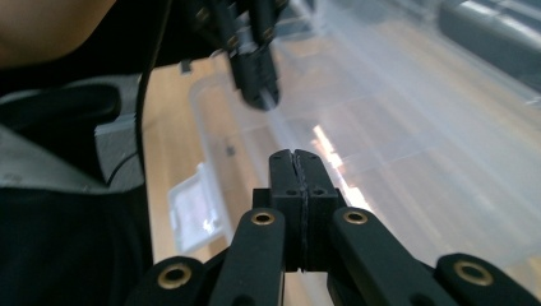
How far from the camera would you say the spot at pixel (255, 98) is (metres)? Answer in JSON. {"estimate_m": 0.178}
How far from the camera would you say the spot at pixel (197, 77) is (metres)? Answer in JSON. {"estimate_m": 0.510}
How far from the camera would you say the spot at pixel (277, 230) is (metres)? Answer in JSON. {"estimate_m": 0.066}
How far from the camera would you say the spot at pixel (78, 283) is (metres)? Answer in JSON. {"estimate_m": 0.259}
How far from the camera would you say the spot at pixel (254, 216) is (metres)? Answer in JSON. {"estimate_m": 0.071}
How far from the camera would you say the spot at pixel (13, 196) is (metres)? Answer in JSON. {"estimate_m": 0.278}
